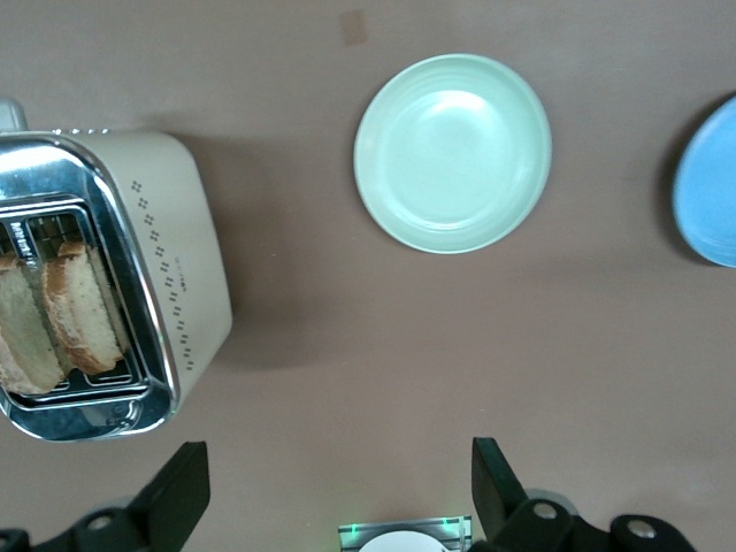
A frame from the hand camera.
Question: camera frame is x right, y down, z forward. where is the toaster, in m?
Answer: (-0.181, -0.064, 0.320)

